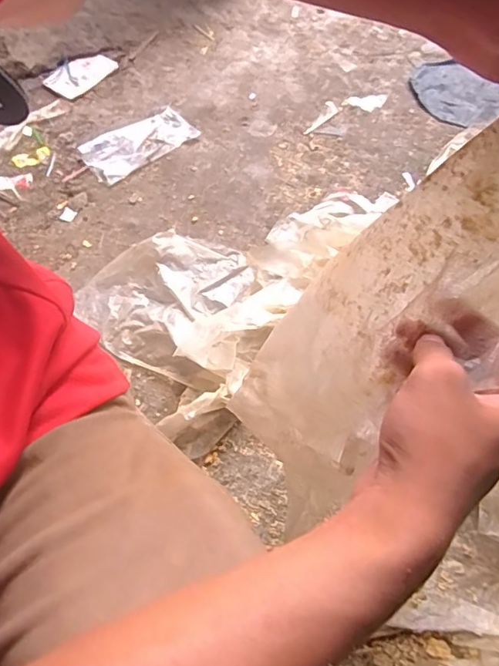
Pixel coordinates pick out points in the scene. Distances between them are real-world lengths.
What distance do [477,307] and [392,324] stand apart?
0.158 ft

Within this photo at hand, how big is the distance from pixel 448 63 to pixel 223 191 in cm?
70.7

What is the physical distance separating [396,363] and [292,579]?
14.9cm

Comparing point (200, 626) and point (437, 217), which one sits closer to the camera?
point (200, 626)

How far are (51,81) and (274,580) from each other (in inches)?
50.73

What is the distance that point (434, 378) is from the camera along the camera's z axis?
23.5 cm

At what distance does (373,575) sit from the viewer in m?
0.202

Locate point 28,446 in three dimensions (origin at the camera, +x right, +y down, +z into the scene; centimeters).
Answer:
(-12.5, 6.4, 28.9)

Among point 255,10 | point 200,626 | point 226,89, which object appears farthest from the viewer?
point 255,10

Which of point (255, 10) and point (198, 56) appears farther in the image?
point (255, 10)

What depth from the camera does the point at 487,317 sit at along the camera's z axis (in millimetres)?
284

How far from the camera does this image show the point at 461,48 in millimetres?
280

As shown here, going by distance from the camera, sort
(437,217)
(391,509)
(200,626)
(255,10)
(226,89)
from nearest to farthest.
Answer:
(200,626) → (391,509) → (437,217) → (226,89) → (255,10)

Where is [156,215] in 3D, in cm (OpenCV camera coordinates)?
(-18.1, -22.9, 97.9)

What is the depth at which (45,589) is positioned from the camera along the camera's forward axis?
0.813ft

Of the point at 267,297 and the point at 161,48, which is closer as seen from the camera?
the point at 267,297

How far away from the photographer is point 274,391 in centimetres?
40.6

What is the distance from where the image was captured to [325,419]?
12.92 inches

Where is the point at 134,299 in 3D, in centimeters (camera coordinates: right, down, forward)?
(-20.1, -5.9, 88.4)

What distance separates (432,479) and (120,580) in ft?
0.504

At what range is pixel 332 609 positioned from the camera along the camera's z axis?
7.68 inches

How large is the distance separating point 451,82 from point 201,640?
4.480 feet

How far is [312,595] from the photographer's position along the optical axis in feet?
0.648
